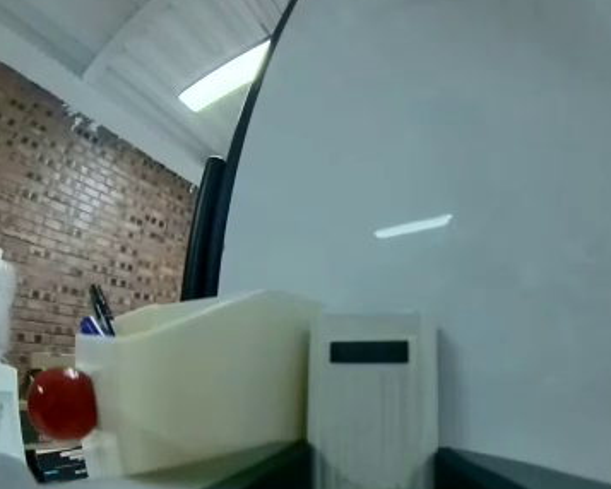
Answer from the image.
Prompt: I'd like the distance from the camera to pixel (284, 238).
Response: 18.2cm

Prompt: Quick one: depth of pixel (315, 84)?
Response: 23.2cm

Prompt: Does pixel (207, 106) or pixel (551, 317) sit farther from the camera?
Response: pixel (207, 106)

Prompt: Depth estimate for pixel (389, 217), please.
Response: 13.9cm

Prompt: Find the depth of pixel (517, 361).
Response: 7.4cm

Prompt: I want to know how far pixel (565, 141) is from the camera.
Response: 9.3cm

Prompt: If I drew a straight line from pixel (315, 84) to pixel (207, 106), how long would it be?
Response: 248.9cm

